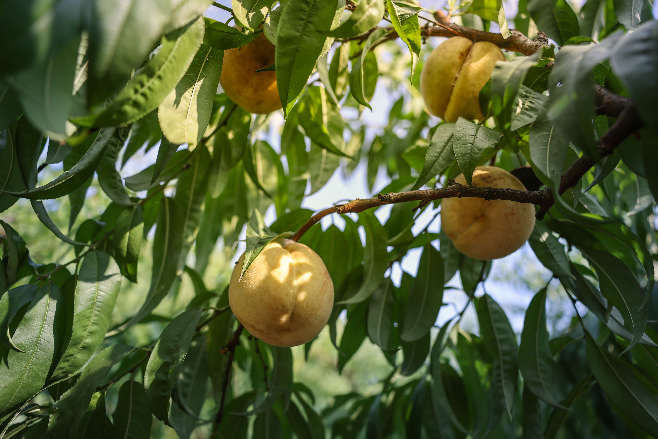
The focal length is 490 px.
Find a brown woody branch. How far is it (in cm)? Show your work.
Pixel: (537, 198)
Edge pixels: (290, 237), (643, 124)
Size in pixels = √((643 − 290)² + (237 − 124)²) = 371 px
True size ≈ 21.6 cm
Distance = focal length × true size / size in pixels = 490 × 21.6 / 371 = 28.5 cm
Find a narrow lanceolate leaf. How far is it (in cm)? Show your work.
Pixel: (161, 259)
Edge pixels: (124, 330), (177, 205)
Size in pixels = √((177 − 124)² + (330 − 205)²) = 136 px
True size ≈ 12.0 cm
Distance = focal length × true size / size in pixels = 490 × 12.0 / 136 = 43.2 cm
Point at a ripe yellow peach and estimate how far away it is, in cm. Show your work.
Pixel: (282, 294)
Edge pixels: (270, 343), (295, 243)
Size in pixels = √((295 − 270)² + (343 − 243)²) = 103 px
True size ≈ 6.9 cm
Distance = focal length × true size / size in pixels = 490 × 6.9 / 103 = 32.8 cm
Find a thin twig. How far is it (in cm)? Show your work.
Pixel: (227, 376)
Edge pixels: (214, 436), (240, 323)
Size in pixels = √((240 − 214)² + (436 − 323)²) = 116 px
True size ≈ 9.3 cm
Distance = focal length × true size / size in pixels = 490 × 9.3 / 116 = 39.3 cm
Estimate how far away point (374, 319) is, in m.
0.43
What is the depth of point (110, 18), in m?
0.20
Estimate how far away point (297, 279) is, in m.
0.33
